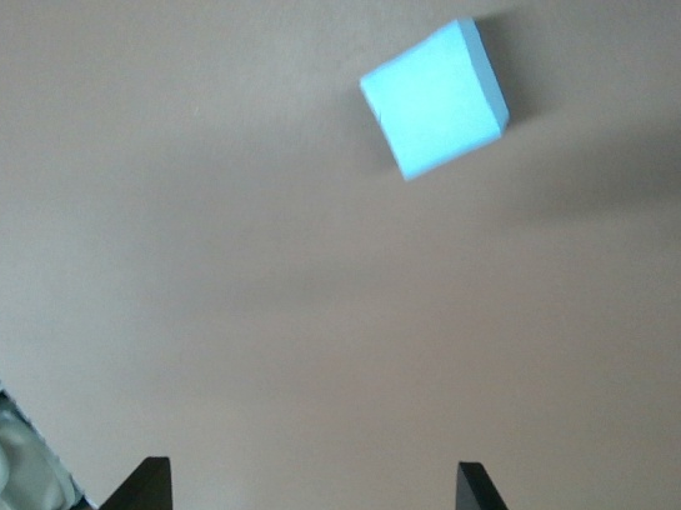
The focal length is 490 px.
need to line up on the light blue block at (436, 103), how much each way 6.1 cm right and 16.4 cm up.
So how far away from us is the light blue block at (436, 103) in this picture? 26.5 cm.
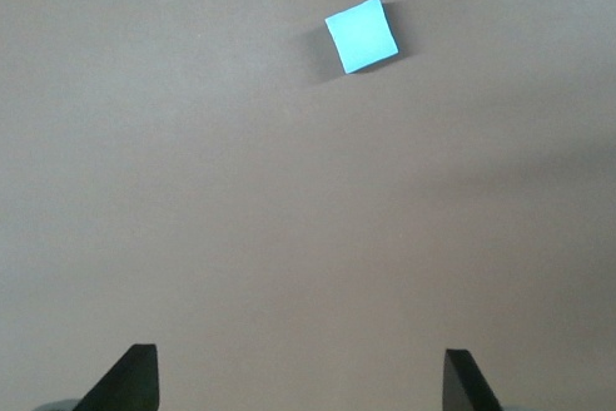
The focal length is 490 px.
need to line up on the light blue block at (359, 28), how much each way 3.9 cm right and 20.5 cm up.
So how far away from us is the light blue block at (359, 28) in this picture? 51.0 cm.
